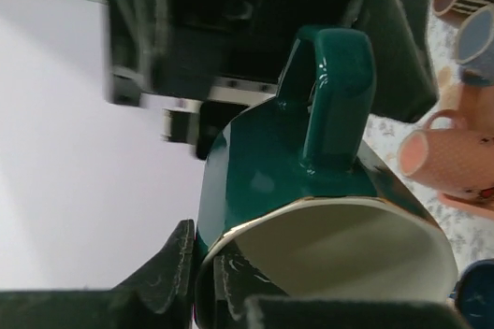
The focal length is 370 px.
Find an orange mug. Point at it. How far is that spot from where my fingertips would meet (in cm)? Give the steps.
Where the fingertips would meet: at (203, 233), depth ≈ 14.9 cm
Orange mug: at (459, 161), depth ≈ 32.8 cm
Ahead = object depth − fingertip depth = 32.8 − 14.9 = 17.9 cm
Right of the fingertips ≈ 23.1 cm
Down from the fingertips ≈ -4.2 cm
Total distance = √(ahead² + right² + down²) = √(17.9² + 23.1² + (-4.2)²) = 29.5 cm
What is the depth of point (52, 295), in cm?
3.5
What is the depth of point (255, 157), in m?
0.124
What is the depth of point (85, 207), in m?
0.598
